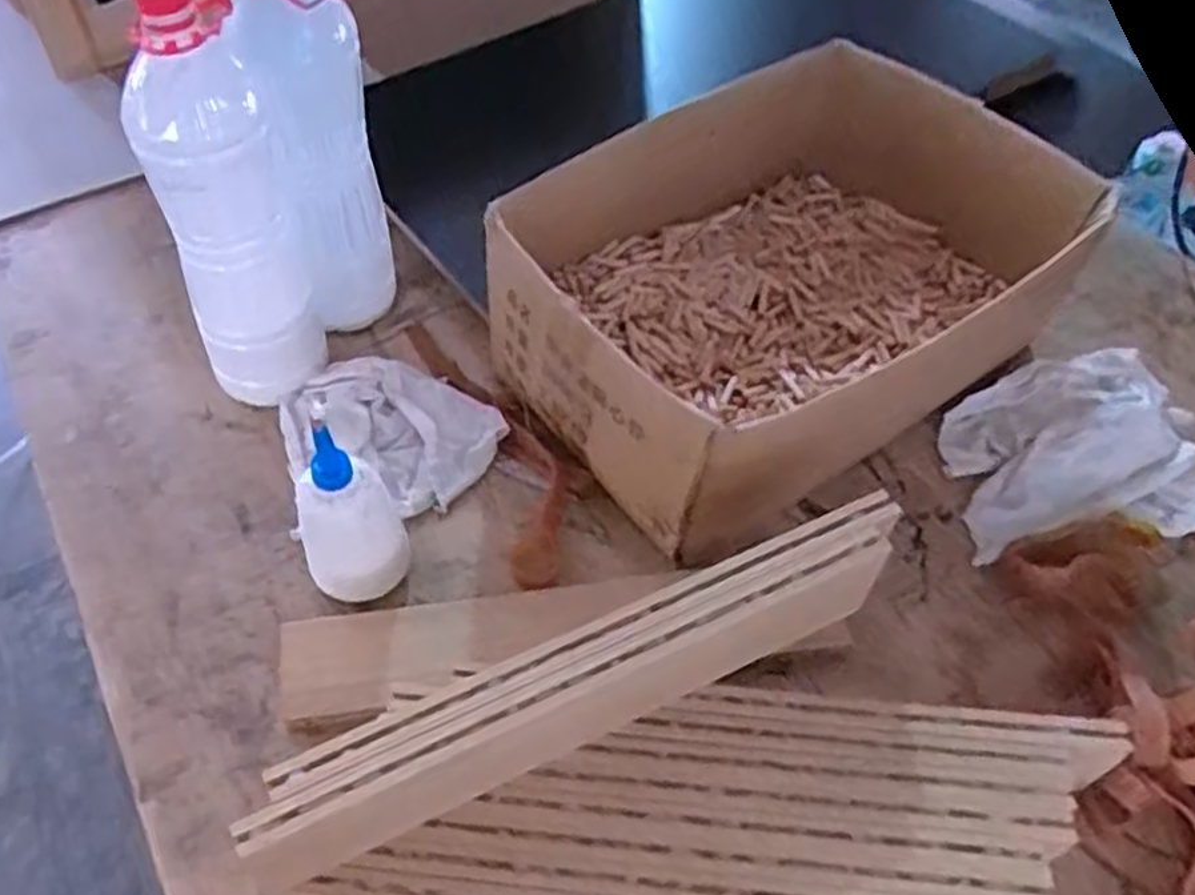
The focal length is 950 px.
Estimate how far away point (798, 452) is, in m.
0.603
